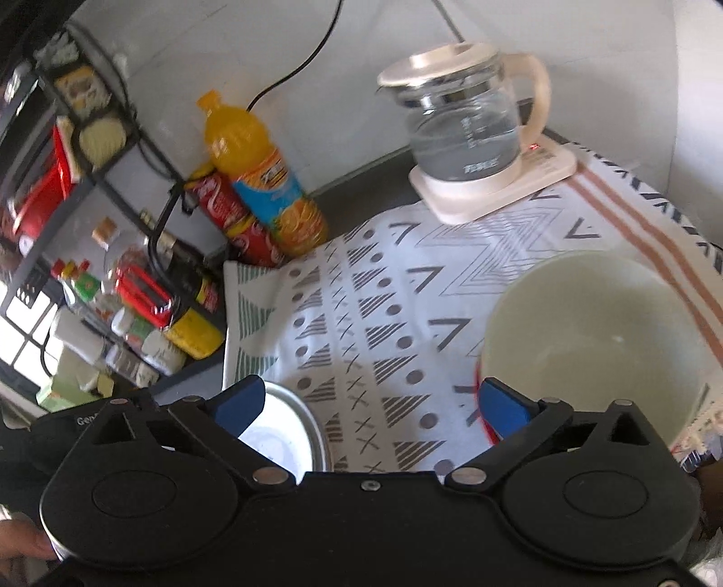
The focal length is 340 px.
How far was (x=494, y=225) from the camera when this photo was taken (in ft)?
1.26

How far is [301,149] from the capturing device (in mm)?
467

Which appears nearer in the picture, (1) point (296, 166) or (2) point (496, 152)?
(2) point (496, 152)

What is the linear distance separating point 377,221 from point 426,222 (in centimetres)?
7.3

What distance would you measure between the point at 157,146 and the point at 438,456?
0.53m

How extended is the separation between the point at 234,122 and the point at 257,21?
15.3 centimetres

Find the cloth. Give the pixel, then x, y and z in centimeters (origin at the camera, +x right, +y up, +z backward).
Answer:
(406, 307), at (3.9, -1.1, -36.5)

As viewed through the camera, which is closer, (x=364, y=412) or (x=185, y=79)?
(x=364, y=412)

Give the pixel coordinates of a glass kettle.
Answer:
[470,121]

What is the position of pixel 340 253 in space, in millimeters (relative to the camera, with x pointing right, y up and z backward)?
(-42, 60, -465)

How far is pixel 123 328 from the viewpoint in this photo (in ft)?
1.26

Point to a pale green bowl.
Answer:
[592,334]

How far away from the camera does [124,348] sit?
0.43m

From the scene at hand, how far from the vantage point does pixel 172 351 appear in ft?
1.47

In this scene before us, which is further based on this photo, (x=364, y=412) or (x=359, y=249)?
(x=359, y=249)

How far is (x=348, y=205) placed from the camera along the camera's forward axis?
509mm

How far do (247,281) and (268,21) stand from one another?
37.1 centimetres

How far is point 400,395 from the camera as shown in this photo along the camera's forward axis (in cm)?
30.4

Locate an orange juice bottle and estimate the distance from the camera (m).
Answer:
[262,180], 0.395 m

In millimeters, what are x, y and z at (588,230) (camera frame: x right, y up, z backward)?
(250, 77, -323)

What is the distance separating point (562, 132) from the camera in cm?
52.5
